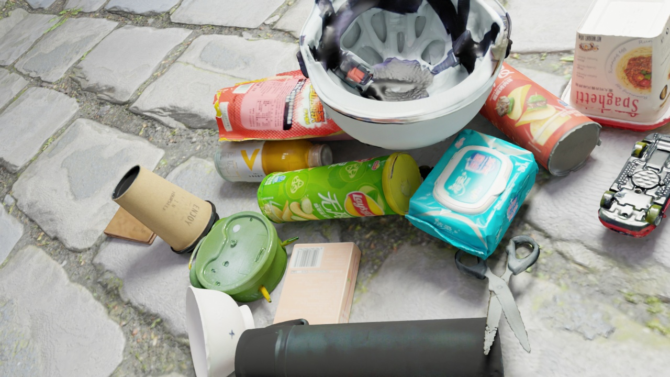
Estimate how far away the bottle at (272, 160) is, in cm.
71.4
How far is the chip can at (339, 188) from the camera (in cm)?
59.8
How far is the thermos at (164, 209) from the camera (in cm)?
70.0
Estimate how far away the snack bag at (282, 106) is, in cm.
68.2
